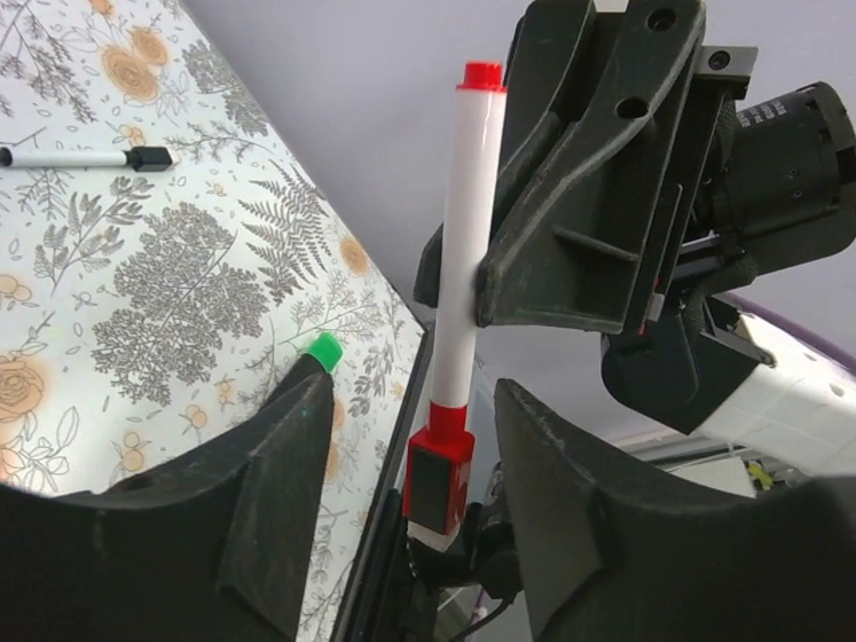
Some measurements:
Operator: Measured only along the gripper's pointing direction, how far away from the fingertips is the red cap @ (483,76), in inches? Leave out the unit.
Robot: 0.5
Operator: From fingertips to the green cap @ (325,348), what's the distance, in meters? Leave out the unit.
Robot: 0.274
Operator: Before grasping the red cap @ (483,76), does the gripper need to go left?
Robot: no
